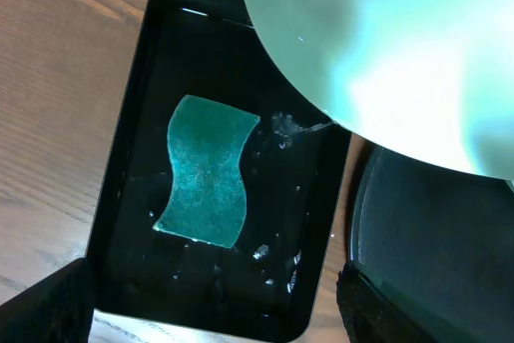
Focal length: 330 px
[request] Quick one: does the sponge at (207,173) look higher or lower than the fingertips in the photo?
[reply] Higher
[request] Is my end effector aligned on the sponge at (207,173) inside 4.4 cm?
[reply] No
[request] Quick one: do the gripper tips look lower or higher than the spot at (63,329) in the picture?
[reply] Higher
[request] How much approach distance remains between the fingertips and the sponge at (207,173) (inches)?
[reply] Around 7.3 in
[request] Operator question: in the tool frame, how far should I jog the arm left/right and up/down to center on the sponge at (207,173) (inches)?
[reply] 0.3 in left, 2.5 in down
